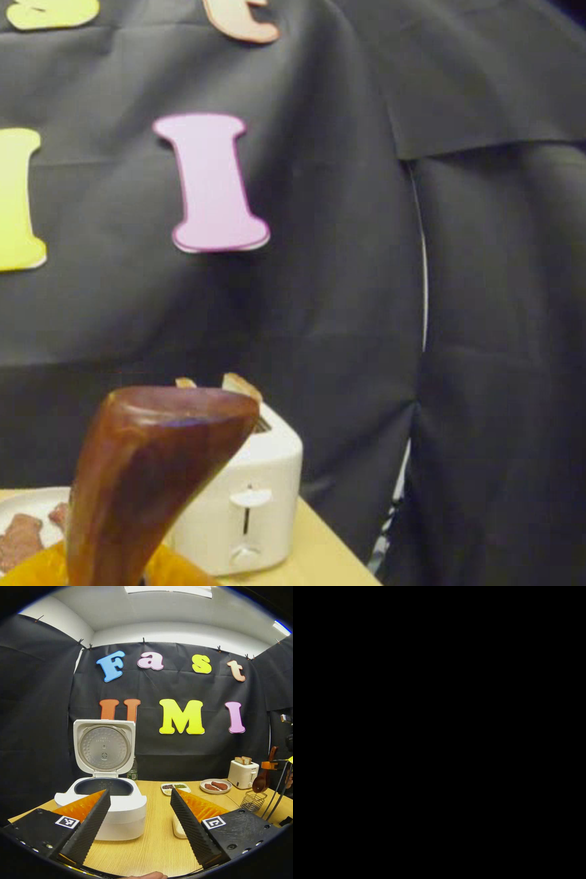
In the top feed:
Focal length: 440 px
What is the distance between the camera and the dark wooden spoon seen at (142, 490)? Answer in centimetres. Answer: 7.0
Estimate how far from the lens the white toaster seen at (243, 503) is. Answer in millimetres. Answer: 337
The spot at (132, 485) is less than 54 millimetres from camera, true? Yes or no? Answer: no
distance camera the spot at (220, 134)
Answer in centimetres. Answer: 76.7
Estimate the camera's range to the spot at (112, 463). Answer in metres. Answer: 0.068
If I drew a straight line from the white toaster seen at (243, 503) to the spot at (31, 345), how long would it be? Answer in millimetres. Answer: 463
